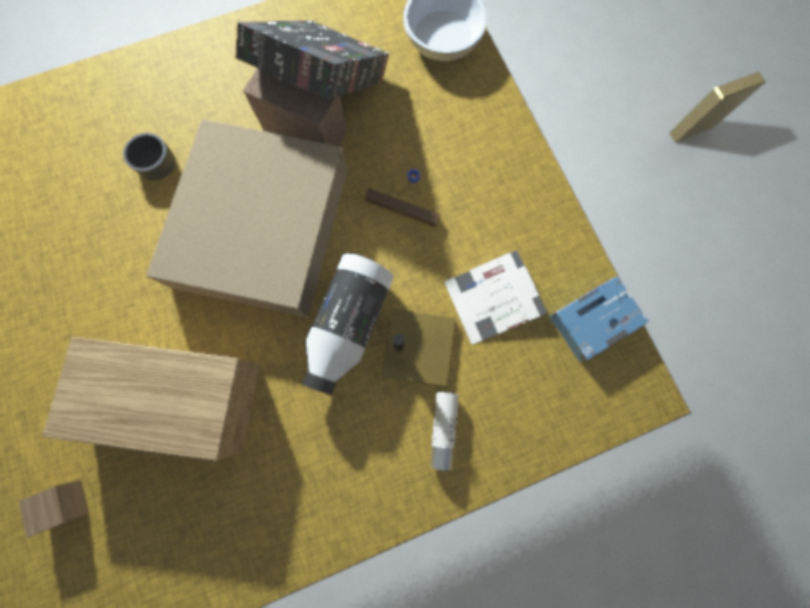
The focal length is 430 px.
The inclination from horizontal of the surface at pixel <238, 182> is 0°.
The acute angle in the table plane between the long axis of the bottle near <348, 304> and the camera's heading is 19°.
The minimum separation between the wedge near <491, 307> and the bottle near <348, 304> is 6 centimetres.
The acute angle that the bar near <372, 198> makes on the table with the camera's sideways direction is 22°.
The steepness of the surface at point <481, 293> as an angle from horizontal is 10°.
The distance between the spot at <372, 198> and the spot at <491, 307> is 17 centimetres.
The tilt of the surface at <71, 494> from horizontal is 90°.
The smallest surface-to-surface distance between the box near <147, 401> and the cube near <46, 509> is 4 centimetres.
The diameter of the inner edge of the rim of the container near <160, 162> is 4 centimetres.
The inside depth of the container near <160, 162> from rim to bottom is 2 centimetres.
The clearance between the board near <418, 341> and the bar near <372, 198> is 10 centimetres.
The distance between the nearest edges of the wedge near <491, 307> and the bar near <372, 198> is 6 centimetres.
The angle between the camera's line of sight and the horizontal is 78°.
